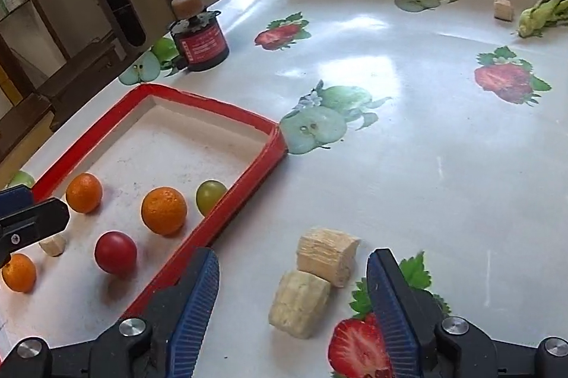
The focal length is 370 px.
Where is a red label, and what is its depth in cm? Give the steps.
Position in the image: (199, 47)
Opposite edges: (183, 52), (223, 37)
Size in pixels = sqrt((223 - 183)^2 + (52 - 37)^2) = 43 px
True size ≈ 4.9 cm
Depth = focal length * true size / size in pixels = 370 * 4.9 / 43 = 42.2 cm
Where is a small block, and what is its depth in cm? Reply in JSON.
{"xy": [503, 7], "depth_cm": 33.9}
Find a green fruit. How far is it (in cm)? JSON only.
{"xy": [209, 192], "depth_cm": 24.8}
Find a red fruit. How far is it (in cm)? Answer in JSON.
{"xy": [358, 349], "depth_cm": 17.8}
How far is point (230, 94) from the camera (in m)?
0.37
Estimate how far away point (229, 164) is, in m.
0.29
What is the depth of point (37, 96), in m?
1.63
